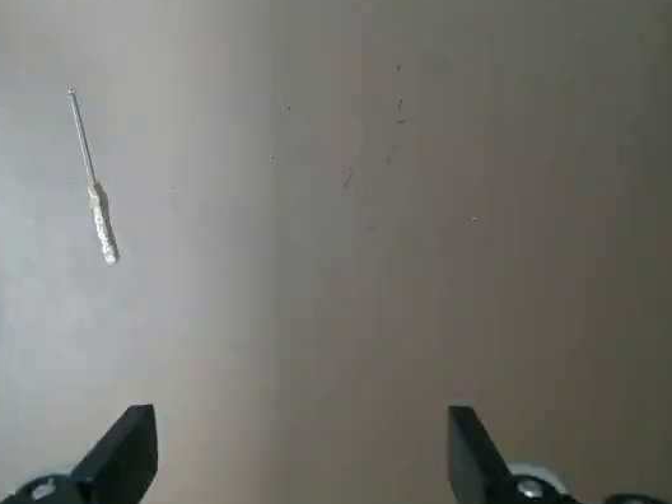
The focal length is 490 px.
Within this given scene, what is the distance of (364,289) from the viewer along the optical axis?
1.842 feet

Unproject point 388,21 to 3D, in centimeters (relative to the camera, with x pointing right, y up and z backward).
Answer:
(5.4, 23.9, -50.2)

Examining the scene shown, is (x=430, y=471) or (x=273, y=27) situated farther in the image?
(x=430, y=471)

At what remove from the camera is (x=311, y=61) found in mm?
513

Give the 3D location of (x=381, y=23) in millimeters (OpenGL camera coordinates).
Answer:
(47, 237, -503)

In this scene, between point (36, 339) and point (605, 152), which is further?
point (36, 339)

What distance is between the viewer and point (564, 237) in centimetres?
54.2

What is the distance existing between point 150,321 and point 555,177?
485 mm

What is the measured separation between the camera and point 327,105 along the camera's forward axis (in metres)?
0.52

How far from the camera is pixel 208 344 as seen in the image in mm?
581

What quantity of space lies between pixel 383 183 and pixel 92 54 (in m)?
0.34

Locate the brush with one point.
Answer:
(93, 187)

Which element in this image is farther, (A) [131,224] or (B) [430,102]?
(A) [131,224]

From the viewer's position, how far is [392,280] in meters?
0.56

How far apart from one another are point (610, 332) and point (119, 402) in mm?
586

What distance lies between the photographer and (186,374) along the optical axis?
0.59 meters

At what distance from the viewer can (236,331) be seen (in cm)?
57.7

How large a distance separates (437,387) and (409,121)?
307 millimetres
